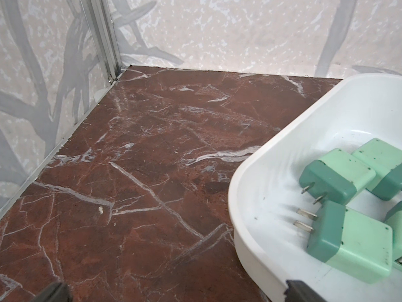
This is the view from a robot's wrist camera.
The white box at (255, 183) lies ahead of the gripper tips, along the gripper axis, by 0.101 m.
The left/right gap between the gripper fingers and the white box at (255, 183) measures 0.067 m to the right.
